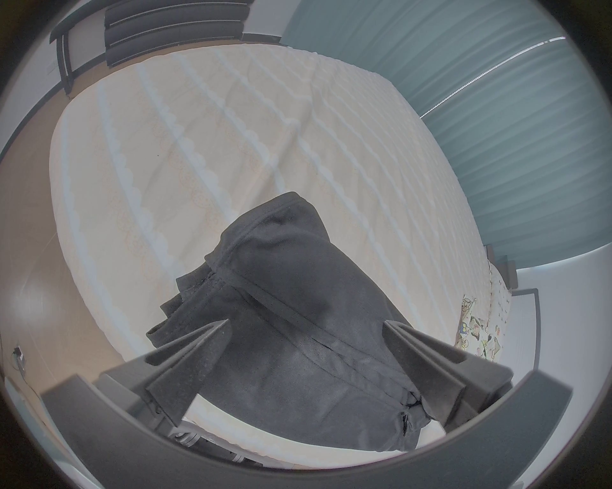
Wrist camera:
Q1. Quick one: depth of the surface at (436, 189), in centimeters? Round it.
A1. Approx. 46 cm

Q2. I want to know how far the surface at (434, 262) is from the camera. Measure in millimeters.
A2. Approx. 340 mm

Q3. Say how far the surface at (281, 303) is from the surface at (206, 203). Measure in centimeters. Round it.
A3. Approx. 12 cm

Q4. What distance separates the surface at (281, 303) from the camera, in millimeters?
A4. Approx. 150 mm

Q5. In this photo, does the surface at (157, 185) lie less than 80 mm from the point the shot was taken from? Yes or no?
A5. No

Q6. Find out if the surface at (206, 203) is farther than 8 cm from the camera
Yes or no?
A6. Yes

